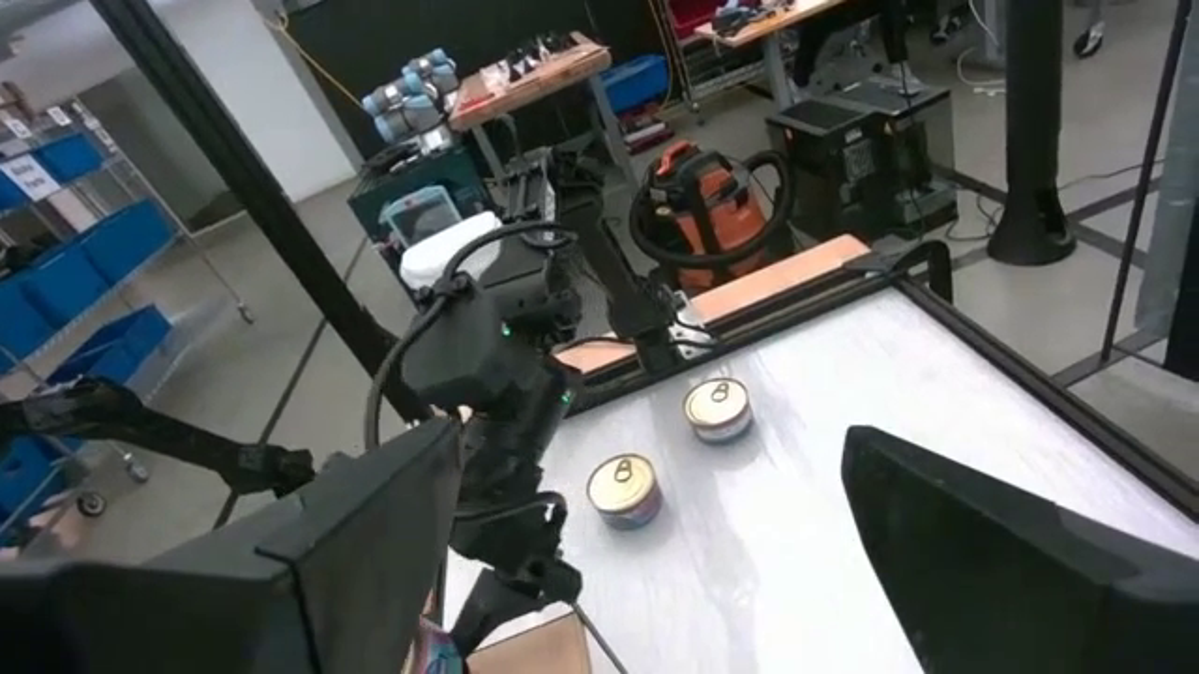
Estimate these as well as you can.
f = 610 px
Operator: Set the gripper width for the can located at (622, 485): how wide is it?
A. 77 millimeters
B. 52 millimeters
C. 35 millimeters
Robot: A. 77 millimeters
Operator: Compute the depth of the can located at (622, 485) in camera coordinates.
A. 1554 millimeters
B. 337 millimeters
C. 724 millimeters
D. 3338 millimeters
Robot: C. 724 millimeters
